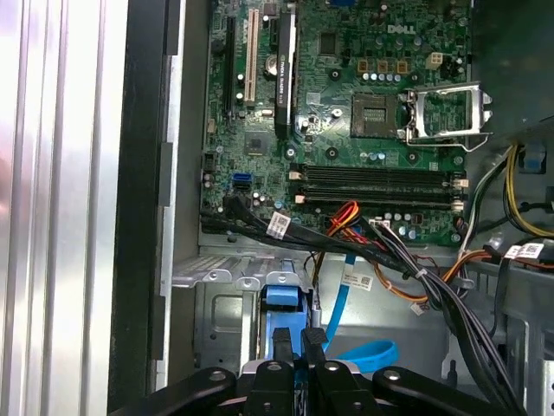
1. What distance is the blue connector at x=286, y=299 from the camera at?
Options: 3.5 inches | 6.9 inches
6.9 inches
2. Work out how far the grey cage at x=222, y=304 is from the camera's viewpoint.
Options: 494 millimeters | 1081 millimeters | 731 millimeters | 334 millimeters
334 millimeters
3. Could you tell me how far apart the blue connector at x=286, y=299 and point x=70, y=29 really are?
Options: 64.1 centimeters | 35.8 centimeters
35.8 centimeters
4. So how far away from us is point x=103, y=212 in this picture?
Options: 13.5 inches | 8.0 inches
13.5 inches
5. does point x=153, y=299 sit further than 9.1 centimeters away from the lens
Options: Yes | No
Yes
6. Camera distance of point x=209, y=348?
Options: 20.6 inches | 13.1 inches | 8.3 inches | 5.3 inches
13.1 inches
